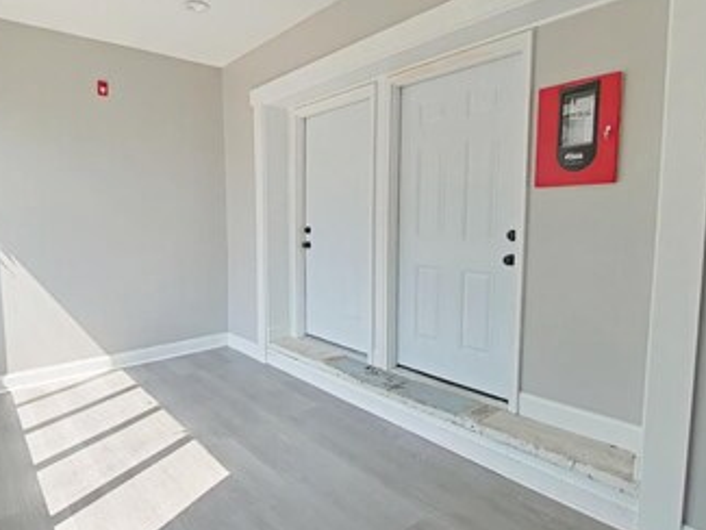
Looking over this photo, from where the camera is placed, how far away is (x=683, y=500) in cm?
185

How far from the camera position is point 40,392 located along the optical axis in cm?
322

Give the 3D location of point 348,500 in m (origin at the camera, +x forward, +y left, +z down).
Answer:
(2.12, 0.04, 1.03)

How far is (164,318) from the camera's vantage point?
3956 mm

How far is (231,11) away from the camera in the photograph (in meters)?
3.08

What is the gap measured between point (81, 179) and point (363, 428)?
2667 mm

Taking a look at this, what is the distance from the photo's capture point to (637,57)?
215cm

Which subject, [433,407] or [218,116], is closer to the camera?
[433,407]

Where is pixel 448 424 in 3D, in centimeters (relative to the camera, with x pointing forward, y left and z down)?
(258, -47, 83)

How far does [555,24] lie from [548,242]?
103 centimetres

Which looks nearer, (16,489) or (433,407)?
(16,489)

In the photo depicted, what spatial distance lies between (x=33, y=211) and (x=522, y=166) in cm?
318

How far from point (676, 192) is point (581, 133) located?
65cm

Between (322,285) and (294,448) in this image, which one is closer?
(294,448)

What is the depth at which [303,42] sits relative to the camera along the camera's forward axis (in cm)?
327

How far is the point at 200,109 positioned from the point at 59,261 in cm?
168

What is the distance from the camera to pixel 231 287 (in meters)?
4.32

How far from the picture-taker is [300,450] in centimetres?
253

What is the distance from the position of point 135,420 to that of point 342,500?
1.44m

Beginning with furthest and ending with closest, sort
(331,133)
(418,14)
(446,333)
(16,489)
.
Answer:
(331,133) > (446,333) > (418,14) > (16,489)

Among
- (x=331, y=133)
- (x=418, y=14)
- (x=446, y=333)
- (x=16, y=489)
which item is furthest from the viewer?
(x=331, y=133)

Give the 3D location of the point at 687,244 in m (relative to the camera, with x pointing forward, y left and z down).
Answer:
(1.78, -1.14, -0.07)

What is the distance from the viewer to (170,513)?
1964mm
